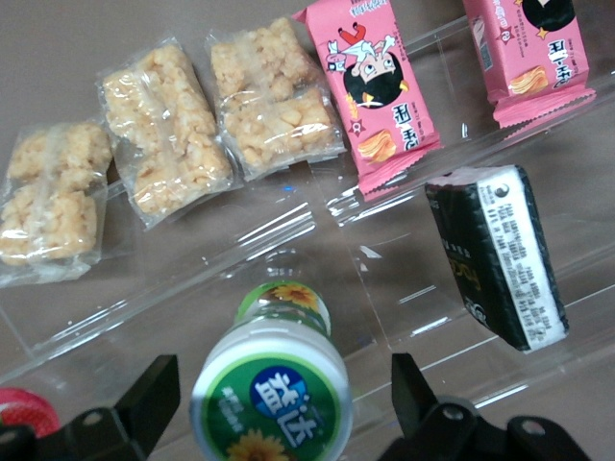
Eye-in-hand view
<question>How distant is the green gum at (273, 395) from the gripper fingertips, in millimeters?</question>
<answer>35 mm.</answer>
